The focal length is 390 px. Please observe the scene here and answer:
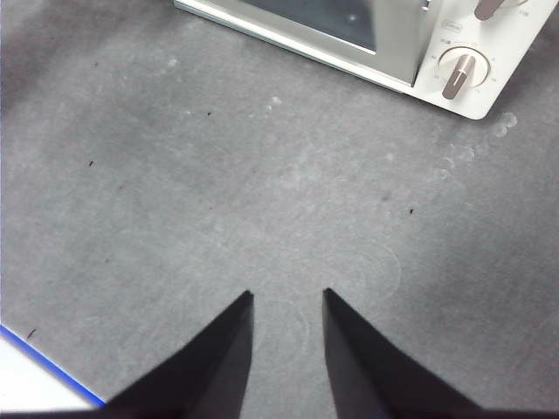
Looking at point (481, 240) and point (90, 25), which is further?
point (90, 25)

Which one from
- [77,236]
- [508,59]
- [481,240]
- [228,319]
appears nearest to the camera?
[228,319]

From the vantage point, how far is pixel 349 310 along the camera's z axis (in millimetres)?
106

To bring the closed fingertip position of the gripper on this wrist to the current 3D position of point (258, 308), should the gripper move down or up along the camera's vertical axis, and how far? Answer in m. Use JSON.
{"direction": "down", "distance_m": 0.051}

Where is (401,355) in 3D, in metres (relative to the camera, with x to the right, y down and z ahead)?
(0.024, 0.031, 0.083)

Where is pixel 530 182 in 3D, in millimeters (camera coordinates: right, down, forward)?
(210, -23, 341)

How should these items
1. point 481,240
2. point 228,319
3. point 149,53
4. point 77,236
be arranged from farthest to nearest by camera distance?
1. point 149,53
2. point 77,236
3. point 481,240
4. point 228,319

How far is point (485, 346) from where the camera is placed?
295 mm

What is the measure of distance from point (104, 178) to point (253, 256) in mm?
164

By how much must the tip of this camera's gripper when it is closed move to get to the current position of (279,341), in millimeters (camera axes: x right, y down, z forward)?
(-7, 74, 183)

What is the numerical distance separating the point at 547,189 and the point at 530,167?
0.078 ft

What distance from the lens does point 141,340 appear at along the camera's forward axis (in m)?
0.314

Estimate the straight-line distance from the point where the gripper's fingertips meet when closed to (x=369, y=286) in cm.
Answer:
20.8

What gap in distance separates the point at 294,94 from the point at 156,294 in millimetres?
229

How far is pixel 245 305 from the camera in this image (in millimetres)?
109

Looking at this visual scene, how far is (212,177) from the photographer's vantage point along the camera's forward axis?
36.5 cm

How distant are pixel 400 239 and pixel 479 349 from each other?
0.325ft

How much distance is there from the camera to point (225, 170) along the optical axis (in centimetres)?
36.7

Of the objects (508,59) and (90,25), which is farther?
(90,25)

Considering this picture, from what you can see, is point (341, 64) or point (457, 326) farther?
point (341, 64)

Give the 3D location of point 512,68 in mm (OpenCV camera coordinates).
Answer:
(158, -98, 278)

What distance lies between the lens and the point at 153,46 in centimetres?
43.0

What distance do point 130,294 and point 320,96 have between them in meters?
0.253

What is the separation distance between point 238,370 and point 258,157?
0.939ft

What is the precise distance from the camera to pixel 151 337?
0.314 m

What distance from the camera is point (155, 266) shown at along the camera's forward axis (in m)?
0.336

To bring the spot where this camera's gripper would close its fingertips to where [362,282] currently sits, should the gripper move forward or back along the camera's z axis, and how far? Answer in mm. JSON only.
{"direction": "forward", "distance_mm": 196}
